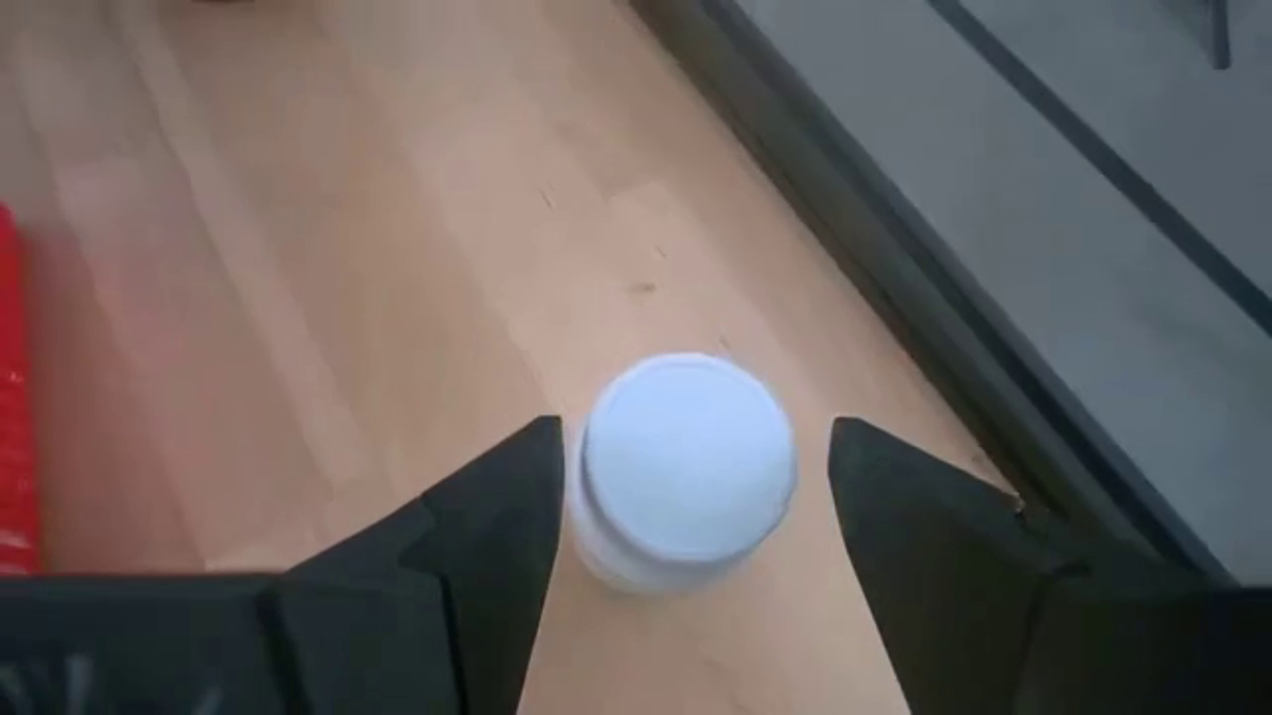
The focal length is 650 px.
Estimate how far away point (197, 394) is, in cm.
17.0
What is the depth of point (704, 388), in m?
0.108
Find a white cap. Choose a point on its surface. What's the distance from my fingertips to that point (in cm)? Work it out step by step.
Where the fingertips would meet: at (697, 466), depth ≈ 10.9 cm
White cap: at (686, 437), depth ≈ 10.3 cm
Forward = object depth − fingertip depth = 10.3 − 10.9 = -0.6 cm
Right of the fingertips ≈ -0.2 cm
Down from the fingertips ≈ -0.5 cm
Total distance = √(forward² + right² + down²) = √((-0.6)² + (-0.2)² + (-0.5)²) = 0.8 cm
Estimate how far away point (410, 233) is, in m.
0.193
